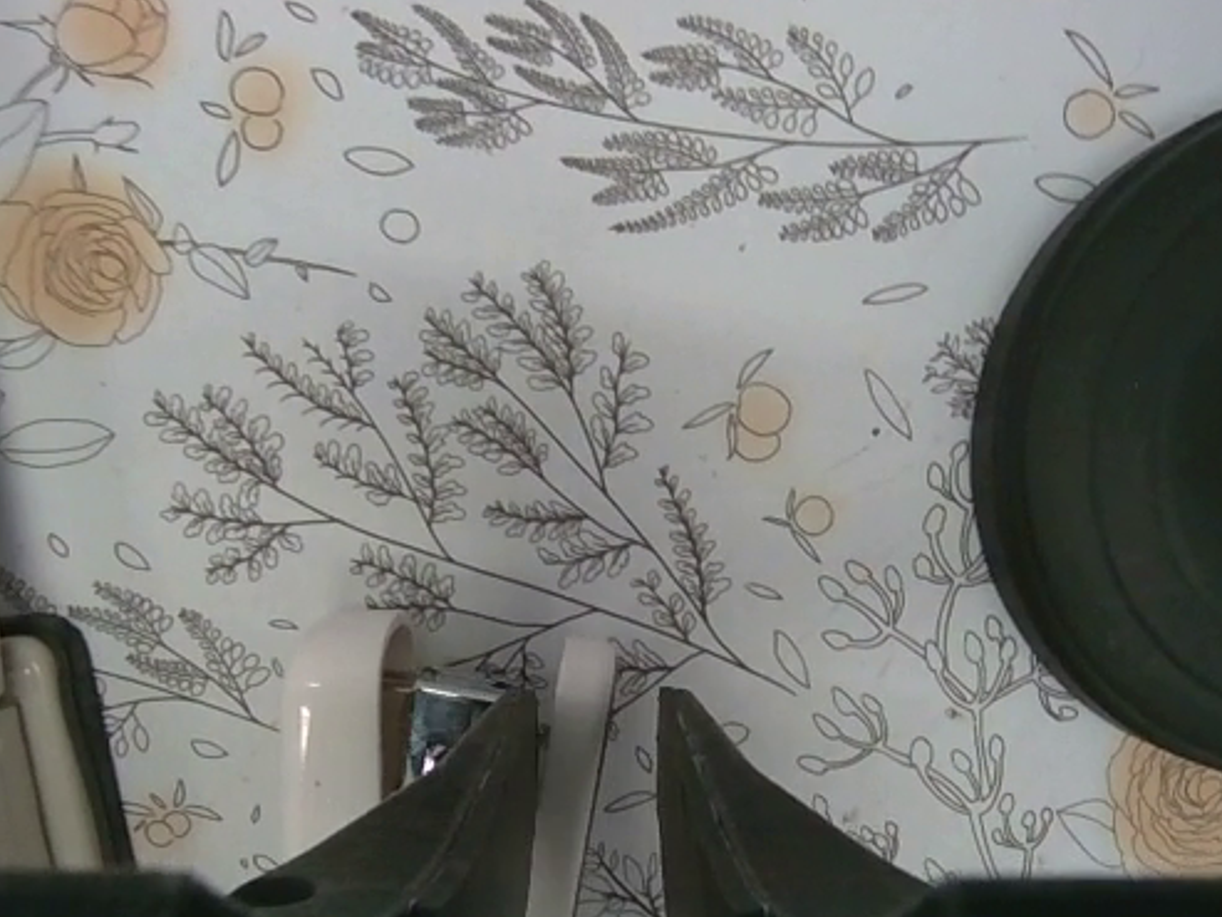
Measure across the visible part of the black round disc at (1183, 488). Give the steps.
Actual span ≈ 10.2 cm
Endpoints: (1183, 130), (1183, 754)
Span in pixels = 754 - 130 = 624 px
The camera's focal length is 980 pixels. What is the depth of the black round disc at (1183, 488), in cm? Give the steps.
Depth = focal length · actual span / span in pixels = 980 · 10.2 / 624 = 16.0 cm
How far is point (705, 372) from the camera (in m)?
0.167
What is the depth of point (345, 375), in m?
0.167
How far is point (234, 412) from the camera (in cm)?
16.8
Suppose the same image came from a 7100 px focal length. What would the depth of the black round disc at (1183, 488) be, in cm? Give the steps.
Depth = focal length · actual span / span in pixels = 7100 · 10.2 / 624 = 116.1 cm
